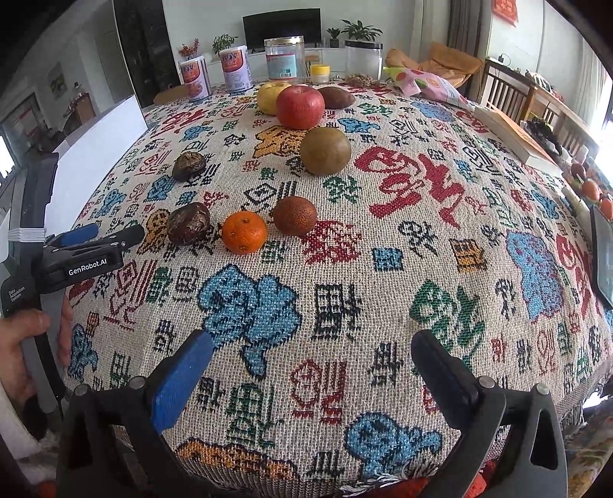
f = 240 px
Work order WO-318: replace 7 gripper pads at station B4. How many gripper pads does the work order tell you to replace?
7 gripper pads
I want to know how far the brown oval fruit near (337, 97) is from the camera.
29.9 cm
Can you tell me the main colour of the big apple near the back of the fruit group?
The big apple is mainly red.
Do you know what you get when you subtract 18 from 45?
27
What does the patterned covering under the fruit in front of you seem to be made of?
It seems to be made of woven or knitted fabric.
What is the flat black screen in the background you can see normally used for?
It is normally used for watching or displaying pictures and video.
